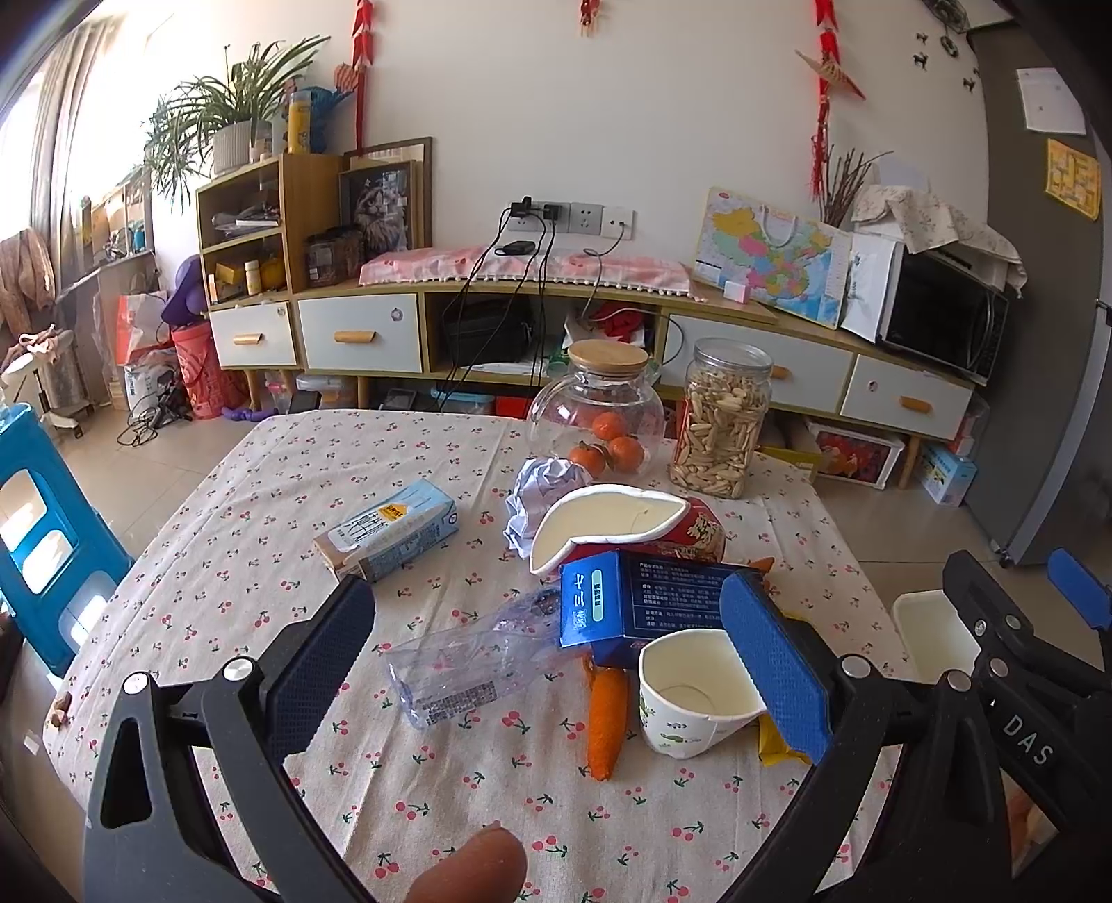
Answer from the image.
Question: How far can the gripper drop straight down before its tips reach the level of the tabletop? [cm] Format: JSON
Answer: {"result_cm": 16.4}

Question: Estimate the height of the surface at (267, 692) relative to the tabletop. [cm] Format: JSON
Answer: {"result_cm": 19.5}

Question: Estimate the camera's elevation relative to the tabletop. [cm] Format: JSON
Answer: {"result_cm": 26.5}

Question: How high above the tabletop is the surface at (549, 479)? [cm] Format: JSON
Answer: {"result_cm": 7.2}

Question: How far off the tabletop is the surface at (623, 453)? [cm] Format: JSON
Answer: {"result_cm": 2.7}

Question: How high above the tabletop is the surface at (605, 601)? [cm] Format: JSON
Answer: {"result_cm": 8.0}

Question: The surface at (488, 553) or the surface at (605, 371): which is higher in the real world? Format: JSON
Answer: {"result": "surface at (605, 371)"}

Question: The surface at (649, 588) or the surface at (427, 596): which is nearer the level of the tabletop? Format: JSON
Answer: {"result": "surface at (427, 596)"}

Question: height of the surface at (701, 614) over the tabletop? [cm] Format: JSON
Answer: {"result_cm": 7.2}

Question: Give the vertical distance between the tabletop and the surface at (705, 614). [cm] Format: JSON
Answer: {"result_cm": 7.1}

